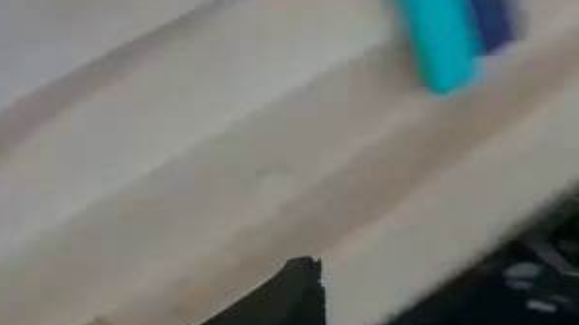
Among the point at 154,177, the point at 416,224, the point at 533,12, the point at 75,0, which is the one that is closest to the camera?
the point at 75,0

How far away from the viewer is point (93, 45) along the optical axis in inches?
9.10

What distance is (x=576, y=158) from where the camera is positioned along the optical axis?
0.332m

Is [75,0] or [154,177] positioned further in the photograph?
[154,177]

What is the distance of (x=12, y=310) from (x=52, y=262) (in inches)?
0.96

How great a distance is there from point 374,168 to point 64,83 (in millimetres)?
131

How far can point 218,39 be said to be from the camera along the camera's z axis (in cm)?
24.3

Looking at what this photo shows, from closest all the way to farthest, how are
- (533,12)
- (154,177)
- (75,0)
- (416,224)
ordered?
(75,0) → (154,177) → (533,12) → (416,224)

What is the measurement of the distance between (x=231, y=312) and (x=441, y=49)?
0.199 m

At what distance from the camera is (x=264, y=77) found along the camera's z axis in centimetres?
25.5

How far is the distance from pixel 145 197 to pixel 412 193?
4.87 inches

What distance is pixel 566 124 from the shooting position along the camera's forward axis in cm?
32.0

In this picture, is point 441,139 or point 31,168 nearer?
point 31,168

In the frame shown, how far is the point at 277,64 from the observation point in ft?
0.834

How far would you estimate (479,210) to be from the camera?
1.059ft

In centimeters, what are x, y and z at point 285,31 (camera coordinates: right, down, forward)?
(0.0, -5.1, 24.9)

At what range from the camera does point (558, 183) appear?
1.103 ft

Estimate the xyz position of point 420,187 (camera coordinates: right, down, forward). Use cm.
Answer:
(6.5, 1.2, 30.3)

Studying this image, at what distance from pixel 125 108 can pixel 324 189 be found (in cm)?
9.1

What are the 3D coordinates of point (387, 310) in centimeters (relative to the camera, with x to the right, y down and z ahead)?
(5.3, 7.9, 32.9)

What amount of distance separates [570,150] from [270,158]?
6.88 inches

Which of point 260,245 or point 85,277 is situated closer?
point 85,277

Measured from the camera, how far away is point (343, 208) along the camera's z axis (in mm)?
293
